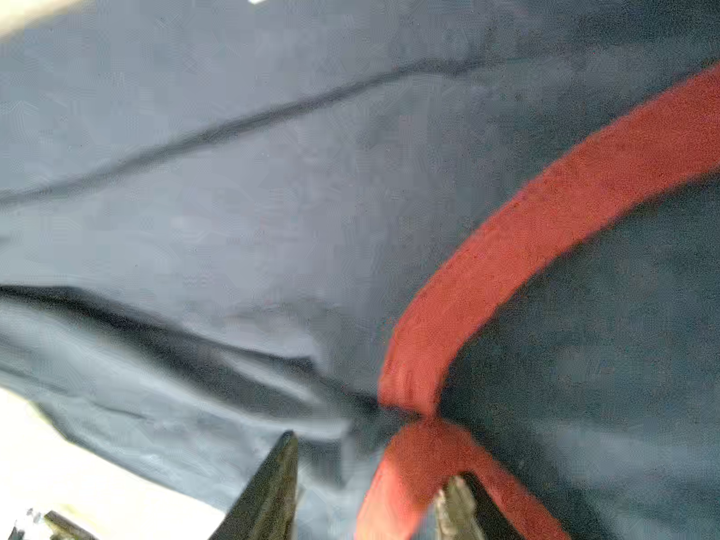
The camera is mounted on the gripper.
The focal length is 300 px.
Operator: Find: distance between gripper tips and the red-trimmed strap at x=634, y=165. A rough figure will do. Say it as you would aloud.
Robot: ten centimetres
